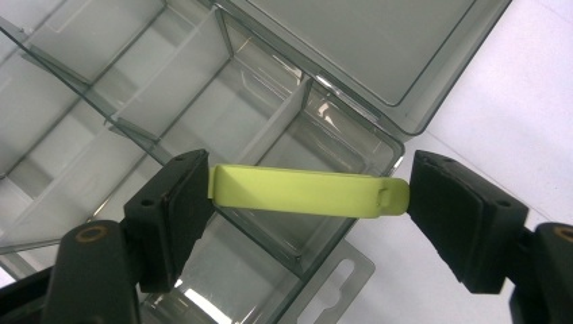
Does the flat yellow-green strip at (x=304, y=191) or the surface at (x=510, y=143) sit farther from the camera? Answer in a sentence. Of the pair the flat yellow-green strip at (x=304, y=191) and the surface at (x=510, y=143), the one farther out is the surface at (x=510, y=143).
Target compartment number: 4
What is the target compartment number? Compartment 4
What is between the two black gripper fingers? A yellow-green strip is between the two black gripper fingers.
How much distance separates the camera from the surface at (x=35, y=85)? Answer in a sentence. The surface at (x=35, y=85) is at a depth of 0.131 m.
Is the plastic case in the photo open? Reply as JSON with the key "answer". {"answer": "yes"}
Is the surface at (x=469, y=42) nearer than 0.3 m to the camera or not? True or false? True.
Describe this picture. A black gripper holds a yellow-green strip above an open, clear grey plastic case with several compartments on a white surface.
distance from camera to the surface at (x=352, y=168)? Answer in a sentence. The estimated depth of the surface at (x=352, y=168) from the camera is 0.154 m.
